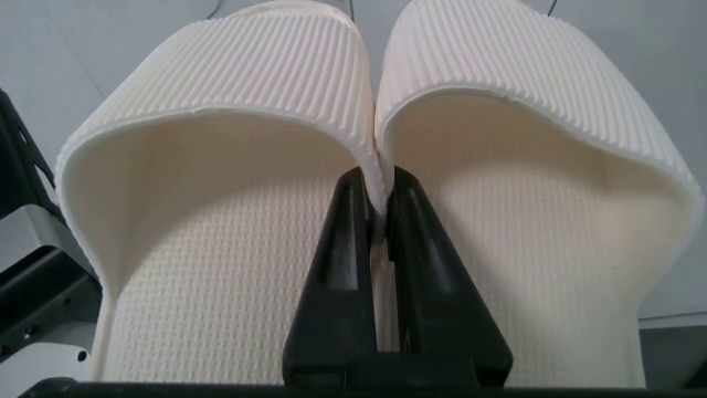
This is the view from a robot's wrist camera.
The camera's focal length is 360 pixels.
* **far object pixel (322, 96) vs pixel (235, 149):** Pixel (235, 149).
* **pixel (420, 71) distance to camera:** 11.4 cm.
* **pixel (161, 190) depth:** 13.9 cm.
